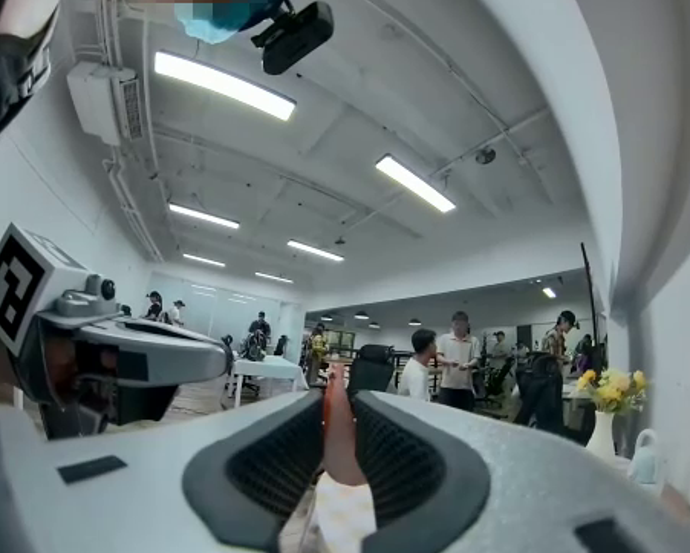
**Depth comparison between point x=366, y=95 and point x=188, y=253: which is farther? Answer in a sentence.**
Point x=188, y=253 is the farther one.

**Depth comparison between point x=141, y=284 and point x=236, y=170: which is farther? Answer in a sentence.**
Point x=141, y=284 is the farther one.

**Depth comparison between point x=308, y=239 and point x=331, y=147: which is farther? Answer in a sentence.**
Point x=308, y=239 is the farther one.

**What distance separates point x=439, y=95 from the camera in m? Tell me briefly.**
1.69 m from the camera.

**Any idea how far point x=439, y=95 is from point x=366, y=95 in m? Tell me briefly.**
Around 0.67 m.

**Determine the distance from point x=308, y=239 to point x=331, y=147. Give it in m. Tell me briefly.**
Straight line: 3.41 m.

